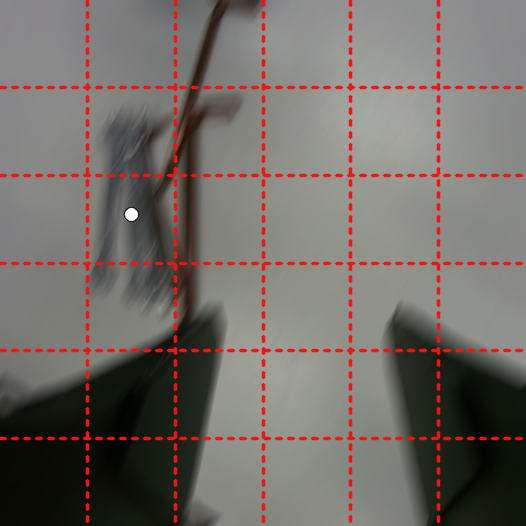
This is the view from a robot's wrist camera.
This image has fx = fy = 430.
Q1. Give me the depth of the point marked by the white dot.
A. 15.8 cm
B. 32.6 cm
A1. B

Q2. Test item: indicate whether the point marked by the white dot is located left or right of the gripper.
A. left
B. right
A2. A

